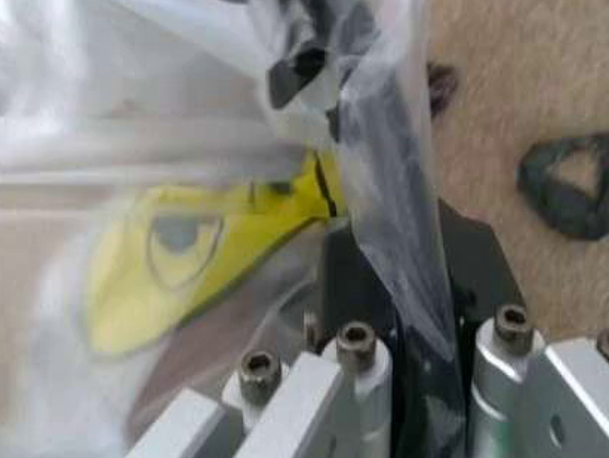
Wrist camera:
| viewer distance to pixel (x=517, y=154) | 33.4 centimetres. |
| viewer distance to pixel (x=580, y=156) | 31.3 centimetres. |
| viewer distance to pixel (x=486, y=144) | 34.7 centimetres. |
